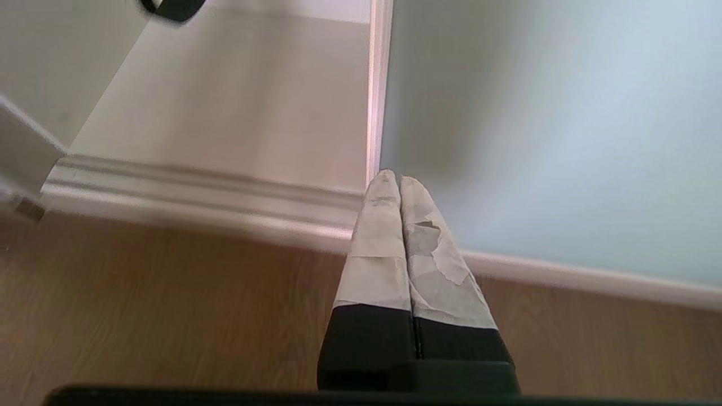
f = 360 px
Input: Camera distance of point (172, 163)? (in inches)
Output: About 25.1 in.
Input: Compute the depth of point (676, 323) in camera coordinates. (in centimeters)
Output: About 64.0 cm.
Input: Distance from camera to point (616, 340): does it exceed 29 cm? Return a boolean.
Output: True
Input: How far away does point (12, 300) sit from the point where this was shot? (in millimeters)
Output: About 582 mm.
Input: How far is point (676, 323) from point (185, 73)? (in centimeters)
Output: About 103.8 cm.
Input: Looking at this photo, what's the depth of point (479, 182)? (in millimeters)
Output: About 384 mm.
